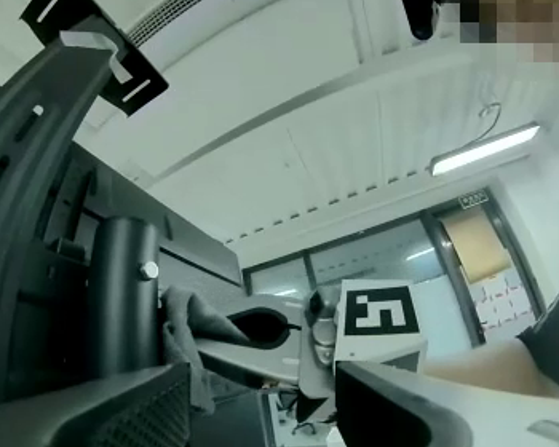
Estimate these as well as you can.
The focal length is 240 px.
Depth to the spot at pixel (155, 235), please.

17 cm

How far is it from the spot at pixel (99, 315) over to the spot at pixel (261, 372)?

12 cm

Estimate the distance that separates the spot at pixel (283, 182) and the spot at pixel (251, 246).

116 cm

Give the depth of the spot at pixel (214, 104) relative to the camera.

123 cm

Distance from the spot at pixel (155, 235) to the spot at pixel (339, 245)?

326 cm

I'd like the distance from the camera to the spot at pixel (283, 182).

245 cm

